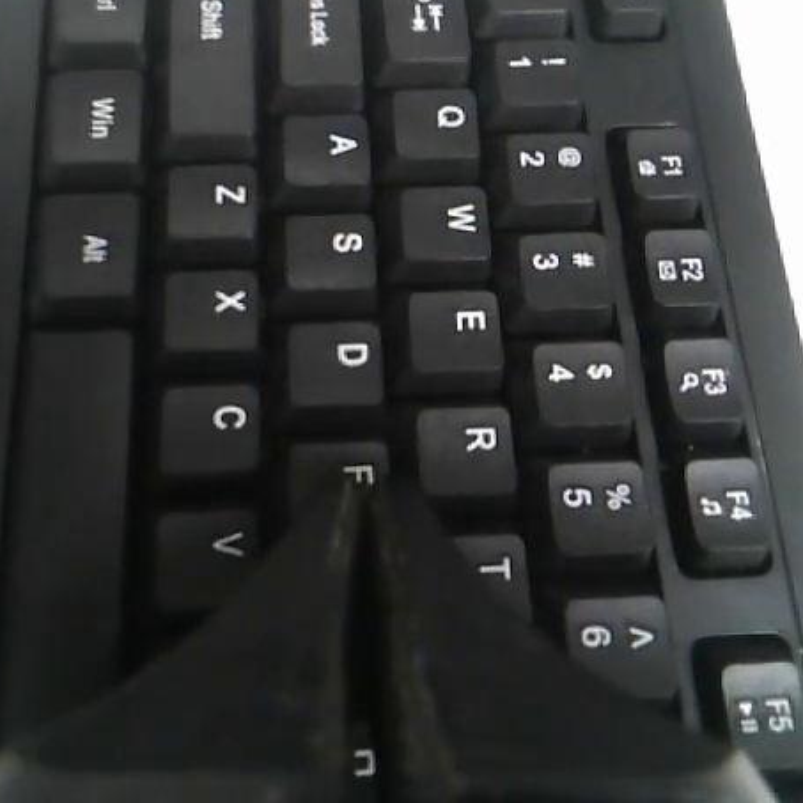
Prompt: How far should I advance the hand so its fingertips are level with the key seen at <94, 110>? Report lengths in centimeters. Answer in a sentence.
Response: Moving straight along its axis, the tool tip reaches the level of the key seen at <94, 110> after 5.3 cm.

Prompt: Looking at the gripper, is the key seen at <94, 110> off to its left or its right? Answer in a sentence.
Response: For alignment with the key seen at <94, 110>, the direction of travel is left.

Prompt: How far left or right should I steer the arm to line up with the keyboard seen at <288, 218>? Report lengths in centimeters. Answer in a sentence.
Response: I need to move sideways to line up with the keyboard seen at <288, 218>, and the move is 1.2 cm left.

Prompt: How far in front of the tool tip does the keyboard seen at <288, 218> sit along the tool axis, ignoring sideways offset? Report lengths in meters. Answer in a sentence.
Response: The forward offset of the keyboard seen at <288, 218> from the gripper's fingertips along the gripper's axis is 0.041 m.

